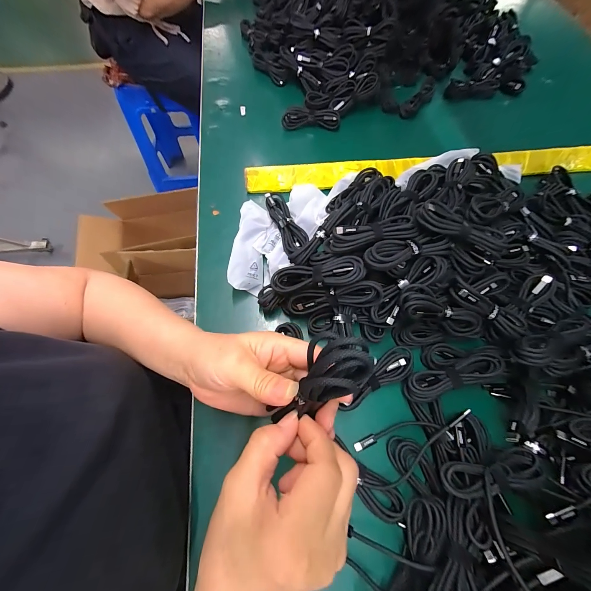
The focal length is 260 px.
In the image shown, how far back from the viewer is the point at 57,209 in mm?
1731

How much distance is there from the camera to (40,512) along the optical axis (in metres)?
0.156

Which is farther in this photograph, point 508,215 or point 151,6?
point 151,6

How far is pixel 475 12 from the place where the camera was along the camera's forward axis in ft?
2.077

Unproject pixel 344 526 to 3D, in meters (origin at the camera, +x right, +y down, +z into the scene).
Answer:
(0.026, 0.124, 0.140)

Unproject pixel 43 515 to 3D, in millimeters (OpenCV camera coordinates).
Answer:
(-150, 131, 156)

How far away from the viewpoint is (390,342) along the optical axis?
0.350 metres

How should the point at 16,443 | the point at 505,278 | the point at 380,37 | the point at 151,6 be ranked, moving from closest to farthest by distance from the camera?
the point at 16,443 → the point at 505,278 → the point at 380,37 → the point at 151,6

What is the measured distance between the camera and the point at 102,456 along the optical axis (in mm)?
197

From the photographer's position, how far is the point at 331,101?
1.715 feet

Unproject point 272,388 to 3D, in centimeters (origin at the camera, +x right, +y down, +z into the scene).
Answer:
(-1.6, 6.3, 17.7)

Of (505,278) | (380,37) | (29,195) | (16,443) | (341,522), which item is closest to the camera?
(341,522)

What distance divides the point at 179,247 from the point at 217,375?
71.3 centimetres

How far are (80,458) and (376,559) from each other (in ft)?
0.940

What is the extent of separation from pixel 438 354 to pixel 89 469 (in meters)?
0.369

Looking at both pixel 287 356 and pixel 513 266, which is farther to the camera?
pixel 513 266

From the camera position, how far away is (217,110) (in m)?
0.538

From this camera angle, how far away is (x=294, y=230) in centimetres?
37.3

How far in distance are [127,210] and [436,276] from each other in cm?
104.5

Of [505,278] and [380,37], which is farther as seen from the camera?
[380,37]

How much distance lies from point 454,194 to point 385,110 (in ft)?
0.978

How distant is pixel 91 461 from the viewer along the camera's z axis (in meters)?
0.190

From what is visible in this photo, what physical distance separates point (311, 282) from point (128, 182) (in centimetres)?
235.0
